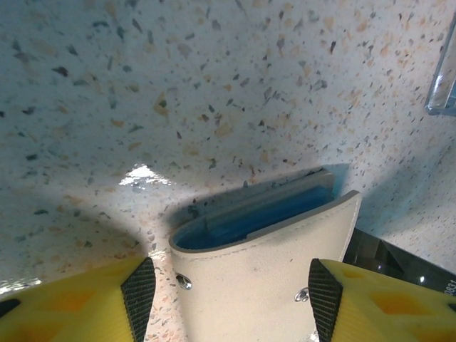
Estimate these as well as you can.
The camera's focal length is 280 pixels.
the beige card holder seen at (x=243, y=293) observed depth: 11 cm
the metal snap stud seen at (x=184, y=281) distance to camera: 9 cm
hand-cam up/down offset from the tool axis to the beige card holder: Down 2 cm
required lateral move for the metal snap stud seen at (x=184, y=281): Left
